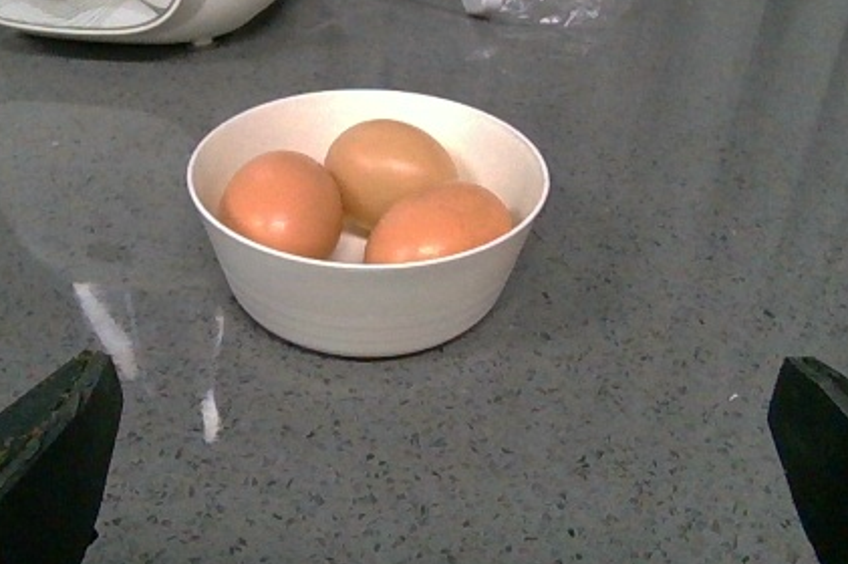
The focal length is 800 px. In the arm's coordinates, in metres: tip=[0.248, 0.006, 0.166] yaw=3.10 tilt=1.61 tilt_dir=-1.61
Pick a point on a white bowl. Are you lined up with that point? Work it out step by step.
White bowl: at (369, 278)
Going straight down, the gripper lands: below the picture
Offset right in the picture ≈ -0.010 m
Offset up in the picture ≈ 0.110 m
Picture right, in the arm's axes = (cos(yaw), sin(yaw)) = (cos(3.10), sin(3.10)) = (-0.999, 0.042)
Picture up, in the arm's axes = (-sin(yaw), cos(yaw)) = (-0.042, -0.999)
Move = offset right × picture right + offset up × picture up = -0.010 × (-0.999, 0.042) + 0.110 × (-0.042, -0.999) = (0.005, -0.110) m
New position = tip + move = (0.248, 0.006) + (0.005, -0.110) = (0.253, -0.104) m
Length of the move = √(0.005² + (-0.110)²) = 0.110 m
Lined up (within 0.02 m)? 0.110 ≥ 0.02, so no
